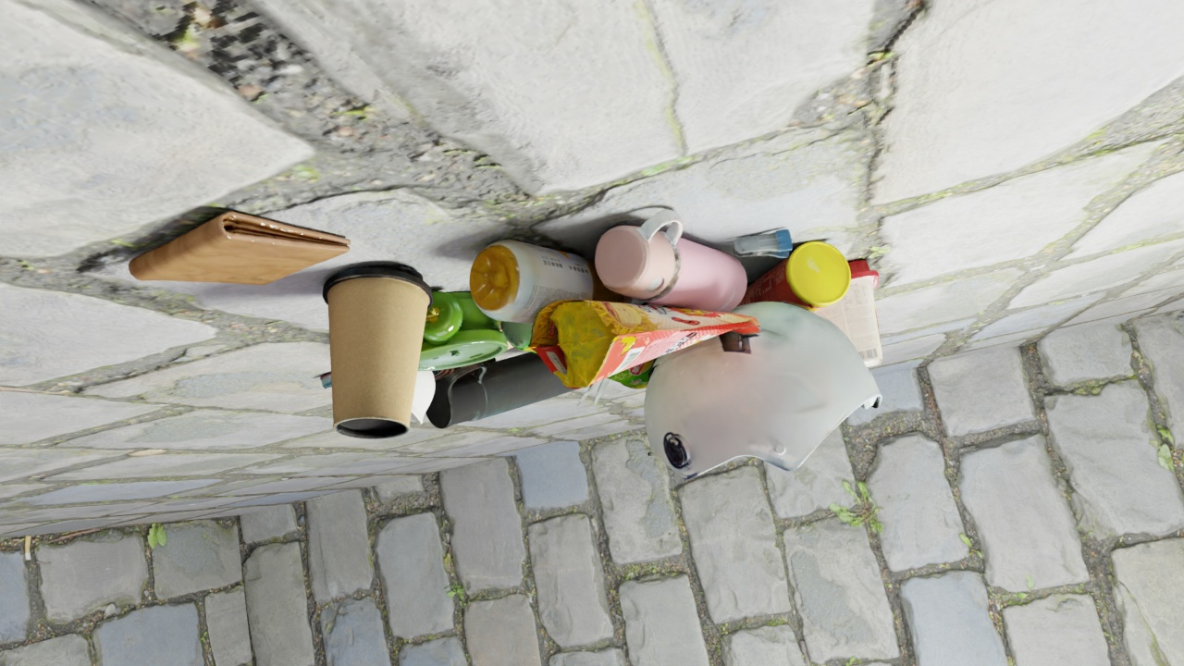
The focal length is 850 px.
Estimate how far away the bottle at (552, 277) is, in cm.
76.3
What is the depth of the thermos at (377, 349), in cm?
71.6
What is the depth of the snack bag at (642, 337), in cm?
75.4
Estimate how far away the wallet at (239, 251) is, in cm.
60.5
